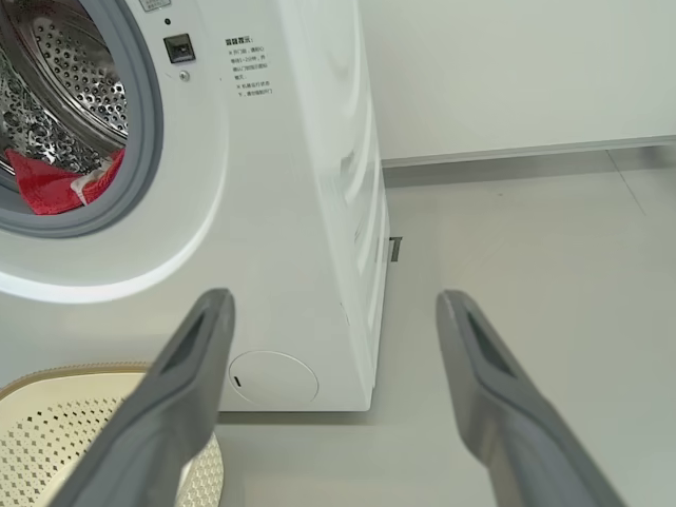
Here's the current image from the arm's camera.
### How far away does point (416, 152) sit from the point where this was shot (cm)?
around 111.0 cm

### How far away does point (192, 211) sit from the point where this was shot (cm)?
around 52.2 cm

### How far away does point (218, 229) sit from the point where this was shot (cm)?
around 51.2 cm

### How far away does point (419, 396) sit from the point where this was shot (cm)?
around 69.5 cm

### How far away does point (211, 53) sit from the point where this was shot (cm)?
around 43.1 cm

